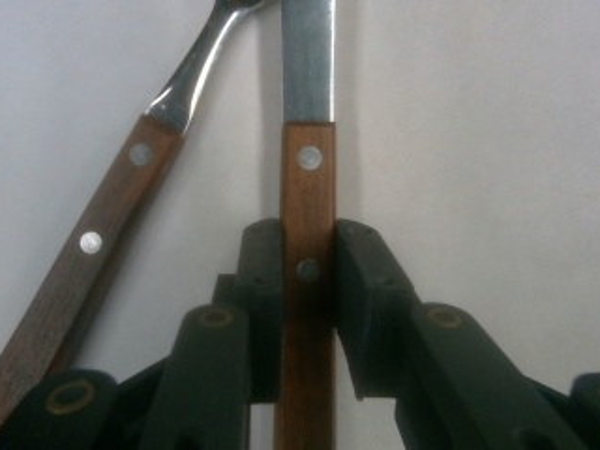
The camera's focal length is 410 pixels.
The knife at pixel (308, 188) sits 9cm from the camera.
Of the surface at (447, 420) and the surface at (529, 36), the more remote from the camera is the surface at (529, 36).
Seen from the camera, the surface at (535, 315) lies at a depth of 12cm.
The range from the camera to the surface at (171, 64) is 12cm.
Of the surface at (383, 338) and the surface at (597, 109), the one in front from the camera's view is the surface at (383, 338).
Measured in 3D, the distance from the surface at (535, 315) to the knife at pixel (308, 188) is 8cm.
